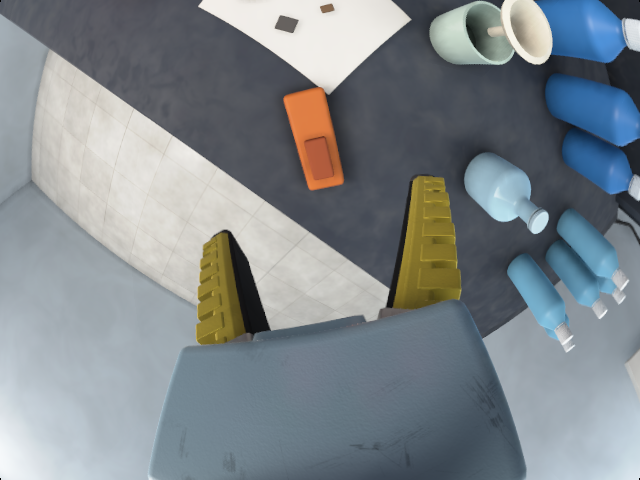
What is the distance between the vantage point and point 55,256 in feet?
3.167

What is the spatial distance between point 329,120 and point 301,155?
0.052m

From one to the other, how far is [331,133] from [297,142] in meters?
0.039

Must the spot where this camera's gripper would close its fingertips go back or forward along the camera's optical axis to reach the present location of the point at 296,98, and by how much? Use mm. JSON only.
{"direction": "forward", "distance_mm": 82}

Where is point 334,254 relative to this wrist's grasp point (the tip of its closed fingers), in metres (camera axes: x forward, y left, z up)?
(1.278, -0.085, -0.096)

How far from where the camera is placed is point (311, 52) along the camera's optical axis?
0.672 feet

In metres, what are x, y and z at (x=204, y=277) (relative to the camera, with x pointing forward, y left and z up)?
(0.103, 0.054, -0.018)

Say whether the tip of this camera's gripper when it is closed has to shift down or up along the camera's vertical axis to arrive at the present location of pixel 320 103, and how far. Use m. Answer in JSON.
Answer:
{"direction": "up", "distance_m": 0.134}

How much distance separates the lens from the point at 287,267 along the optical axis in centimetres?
147.7

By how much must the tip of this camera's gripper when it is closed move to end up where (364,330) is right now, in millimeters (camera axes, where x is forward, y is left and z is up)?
(-92, -9, -30)

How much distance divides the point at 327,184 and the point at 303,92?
0.113 m

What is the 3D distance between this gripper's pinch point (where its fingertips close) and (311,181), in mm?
155

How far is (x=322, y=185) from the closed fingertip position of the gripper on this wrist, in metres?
0.156

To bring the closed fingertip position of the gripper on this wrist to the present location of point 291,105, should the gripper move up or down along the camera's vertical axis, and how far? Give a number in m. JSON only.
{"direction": "up", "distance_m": 0.133}

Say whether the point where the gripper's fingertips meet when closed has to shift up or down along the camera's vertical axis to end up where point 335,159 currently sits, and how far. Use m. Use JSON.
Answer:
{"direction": "up", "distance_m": 0.082}

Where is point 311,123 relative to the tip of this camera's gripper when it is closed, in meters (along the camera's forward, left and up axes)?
(0.100, 0.010, 0.116)

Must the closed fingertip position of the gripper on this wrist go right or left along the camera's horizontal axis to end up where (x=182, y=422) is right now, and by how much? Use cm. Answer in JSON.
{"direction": "left", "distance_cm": 3.3}

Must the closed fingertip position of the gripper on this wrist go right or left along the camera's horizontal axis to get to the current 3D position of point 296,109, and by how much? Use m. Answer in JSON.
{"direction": "left", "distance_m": 0.026}

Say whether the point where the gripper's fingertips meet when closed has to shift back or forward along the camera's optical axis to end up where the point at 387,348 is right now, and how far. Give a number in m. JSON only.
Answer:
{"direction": "back", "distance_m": 0.097}

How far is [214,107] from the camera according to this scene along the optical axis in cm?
23.8
